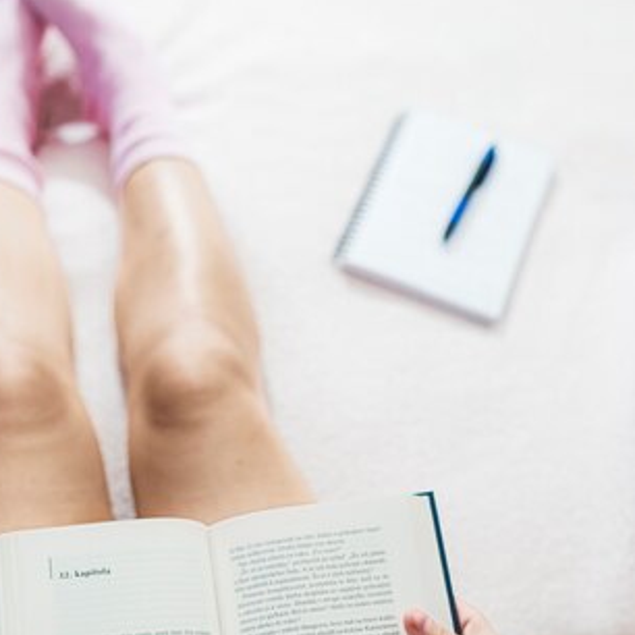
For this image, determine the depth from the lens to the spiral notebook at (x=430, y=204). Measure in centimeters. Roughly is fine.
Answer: 155 centimeters from the camera.
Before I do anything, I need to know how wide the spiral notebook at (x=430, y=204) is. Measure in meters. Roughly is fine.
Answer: The spiral notebook at (x=430, y=204): about 0.16 meters.
